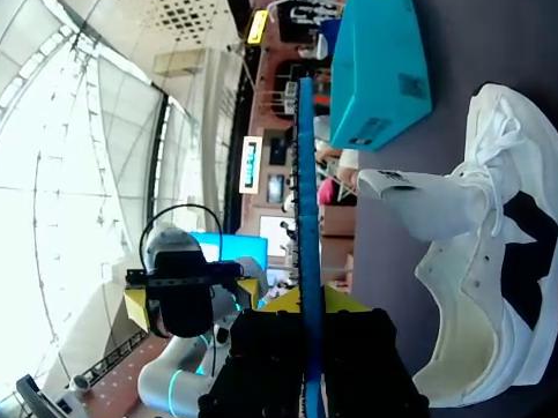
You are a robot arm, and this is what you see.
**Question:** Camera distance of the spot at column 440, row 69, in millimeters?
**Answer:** 278 millimeters

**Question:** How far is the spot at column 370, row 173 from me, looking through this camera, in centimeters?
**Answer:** 14.1 centimeters

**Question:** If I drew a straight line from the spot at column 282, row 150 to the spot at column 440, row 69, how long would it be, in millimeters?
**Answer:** 6247 millimeters

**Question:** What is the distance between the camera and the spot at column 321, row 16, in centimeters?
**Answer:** 386.9 centimeters

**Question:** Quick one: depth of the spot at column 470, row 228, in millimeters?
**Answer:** 116 millimeters

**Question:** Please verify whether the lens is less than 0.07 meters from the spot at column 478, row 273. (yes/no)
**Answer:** no

